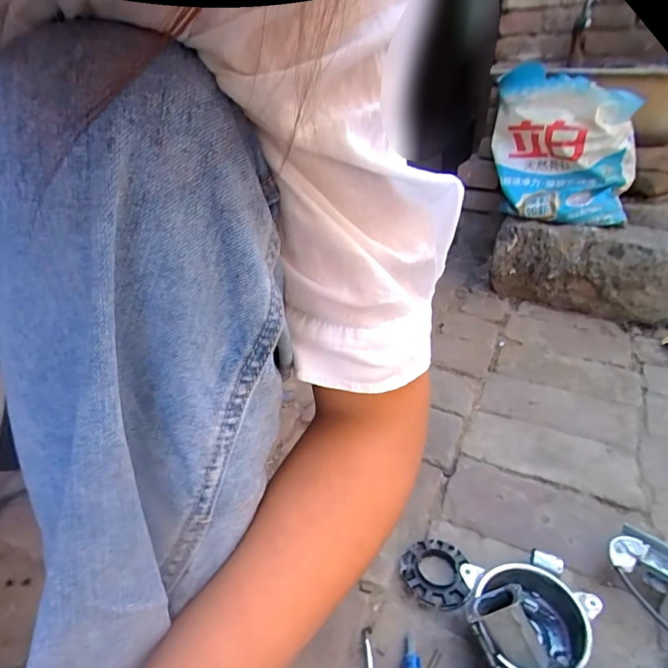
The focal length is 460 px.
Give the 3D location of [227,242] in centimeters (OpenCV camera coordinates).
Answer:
(-3.8, -3.2, 16.2)

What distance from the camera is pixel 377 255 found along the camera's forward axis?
0.21 m

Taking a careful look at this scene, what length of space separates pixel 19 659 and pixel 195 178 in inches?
20.60

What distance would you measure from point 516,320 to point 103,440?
1.04 meters

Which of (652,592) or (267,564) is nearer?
(267,564)

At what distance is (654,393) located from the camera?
31.85 inches

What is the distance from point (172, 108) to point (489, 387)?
0.77 m

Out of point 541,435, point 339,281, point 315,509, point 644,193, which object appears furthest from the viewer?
point 644,193

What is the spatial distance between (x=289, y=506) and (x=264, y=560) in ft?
0.09

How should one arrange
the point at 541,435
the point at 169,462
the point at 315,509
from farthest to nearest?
the point at 541,435 > the point at 315,509 > the point at 169,462

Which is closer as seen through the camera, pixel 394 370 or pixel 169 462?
pixel 169 462

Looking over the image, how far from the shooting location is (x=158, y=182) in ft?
0.48

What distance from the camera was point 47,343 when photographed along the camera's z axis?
16.0cm

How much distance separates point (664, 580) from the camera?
0.47 m

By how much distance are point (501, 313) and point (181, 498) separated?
0.99m

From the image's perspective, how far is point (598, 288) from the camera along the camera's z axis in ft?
3.36

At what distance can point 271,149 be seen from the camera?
187 millimetres

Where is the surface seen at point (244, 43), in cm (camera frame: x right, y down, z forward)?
(-3.0, -9.7, 15.3)

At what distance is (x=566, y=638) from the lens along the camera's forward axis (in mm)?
438

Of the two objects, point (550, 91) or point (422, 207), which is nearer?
point (422, 207)

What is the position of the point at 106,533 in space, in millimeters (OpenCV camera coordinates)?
(-77, 68, 154)

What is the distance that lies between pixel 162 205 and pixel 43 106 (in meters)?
0.04

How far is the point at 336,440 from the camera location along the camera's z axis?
25.3 centimetres
